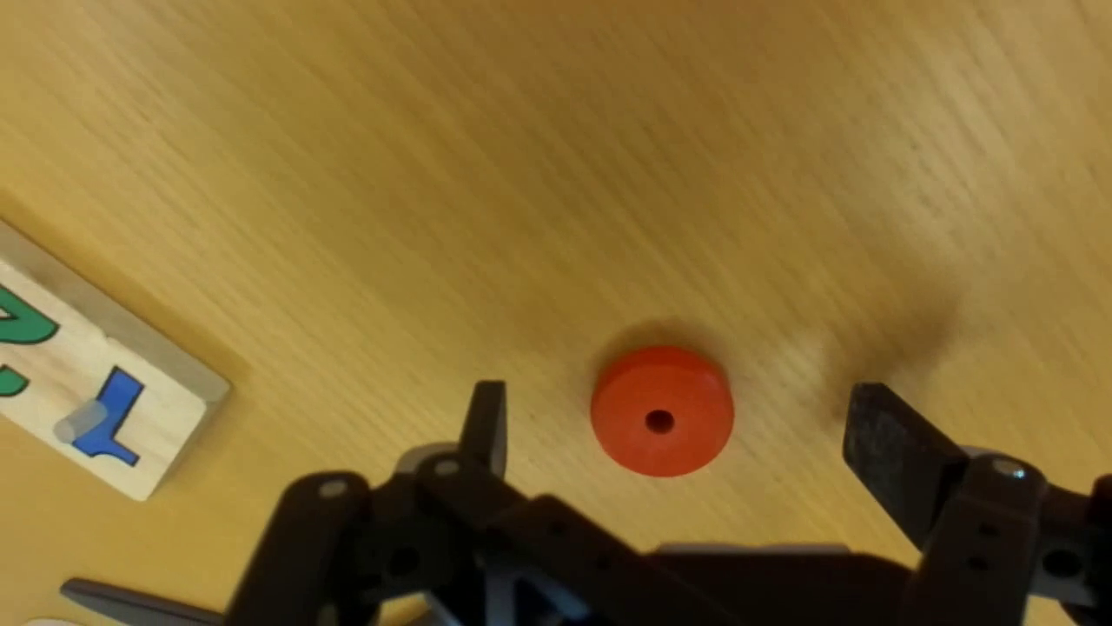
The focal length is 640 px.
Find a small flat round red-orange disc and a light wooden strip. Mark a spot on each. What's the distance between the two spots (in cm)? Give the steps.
Small flat round red-orange disc: pixel (663, 399), depth ≈ 16.3 cm
Light wooden strip: pixel (82, 365), depth ≈ 18.3 cm
Gap across the image ≈ 16.4 cm
Depth gap = 18.3 - 16.3 = 2.0 cm
Distance = sqrt(gap across the image^2 + depth gap^2) = sqrt(16.4^2 + 2.0^2) = 16.5 cm
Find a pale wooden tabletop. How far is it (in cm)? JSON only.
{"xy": [539, 191], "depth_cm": 15.4}
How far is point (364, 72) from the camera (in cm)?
14.8
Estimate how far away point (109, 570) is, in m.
0.24
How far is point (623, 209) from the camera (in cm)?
15.3
